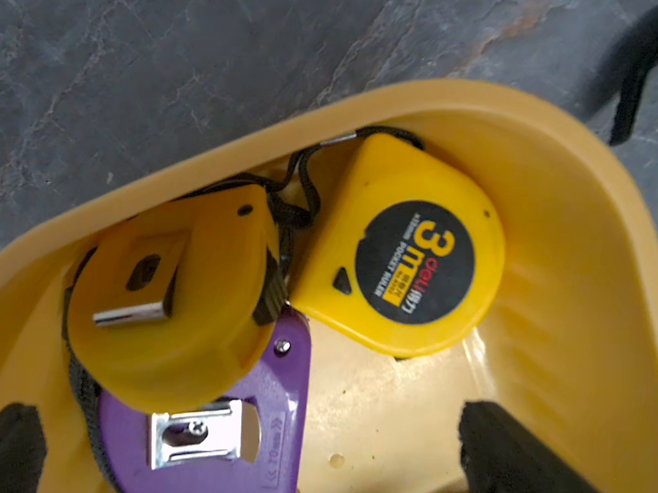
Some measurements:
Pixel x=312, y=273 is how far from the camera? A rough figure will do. 13 centimetres.
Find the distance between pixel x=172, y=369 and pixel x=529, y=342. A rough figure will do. 12 centimetres.
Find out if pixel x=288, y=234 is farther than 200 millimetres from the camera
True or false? False.
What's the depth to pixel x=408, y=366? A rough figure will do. 18 centimetres.
